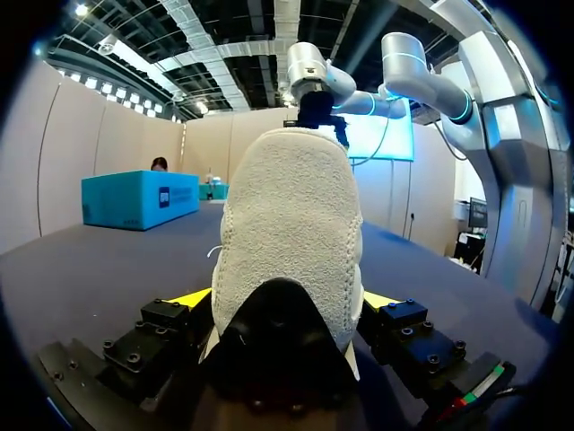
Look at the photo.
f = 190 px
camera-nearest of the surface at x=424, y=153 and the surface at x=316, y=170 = The surface at x=316, y=170.
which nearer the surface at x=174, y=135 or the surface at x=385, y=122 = The surface at x=385, y=122.
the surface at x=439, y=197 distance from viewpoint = 1.98 m.
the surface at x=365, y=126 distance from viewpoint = 1.46 m.
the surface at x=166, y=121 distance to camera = 2.07 m.
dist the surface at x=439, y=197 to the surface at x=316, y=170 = 2.90 m.
